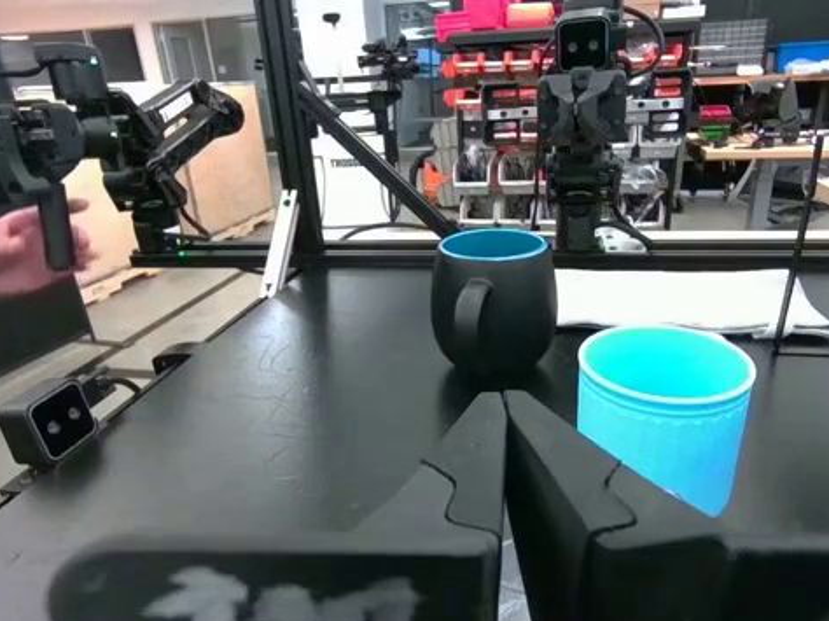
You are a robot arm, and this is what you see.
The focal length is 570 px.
**Cutting the print down the middle and keeping only the right piece, would you still have most of the light-blue cup at column 665, row 376?**
yes

**Suppose the navy mug at column 495, row 303 was accidentally set down in the light-blue cup at column 665, row 376's spot. To return it, should it go left or right in this view?**
left

